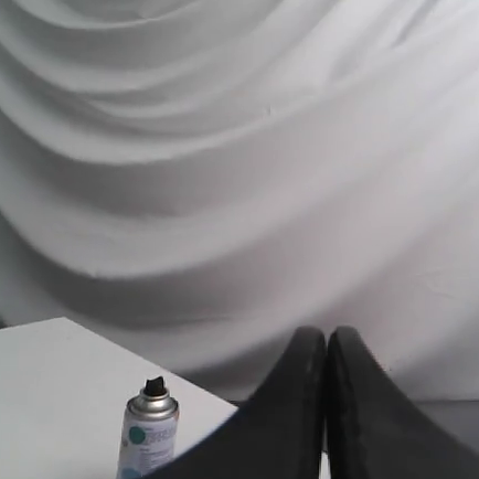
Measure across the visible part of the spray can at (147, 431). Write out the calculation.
True size ≈ 5.4 cm
Opposite edges: (123, 429), (174, 435)
Size in the image = √((174 − 123)² + (435 − 429)²) = 51 px
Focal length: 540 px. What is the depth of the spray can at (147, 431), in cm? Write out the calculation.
Distance from the camera = focal length × true size ÷ size in the image = 540 × 5.4 ÷ 51 = 57.2 cm
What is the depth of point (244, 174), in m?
1.088
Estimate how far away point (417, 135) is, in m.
0.909
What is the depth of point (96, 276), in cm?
132.3
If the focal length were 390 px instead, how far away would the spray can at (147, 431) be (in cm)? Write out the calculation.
Distance from the camera = focal length × true size ÷ size in the image = 390 × 5.4 ÷ 51 = 41.3 cm
